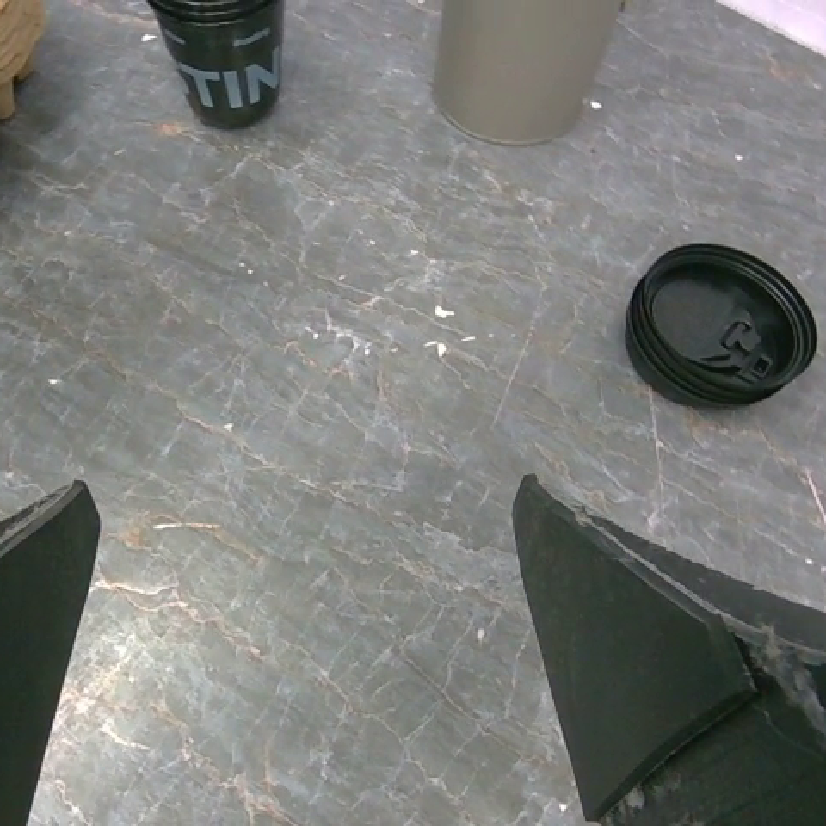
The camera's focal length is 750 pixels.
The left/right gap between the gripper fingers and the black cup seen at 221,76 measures 5.4 centimeters to the left.
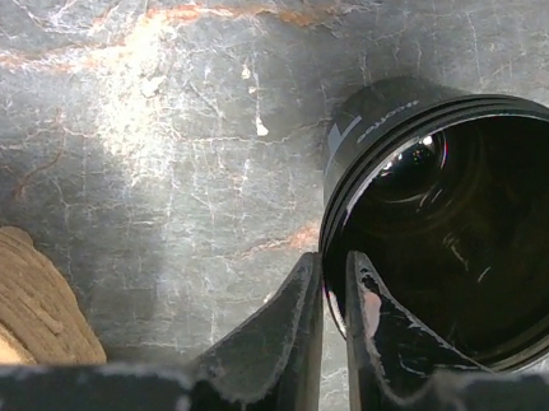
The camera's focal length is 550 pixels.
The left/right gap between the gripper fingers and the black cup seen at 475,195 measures 5.2 centimeters to the right.
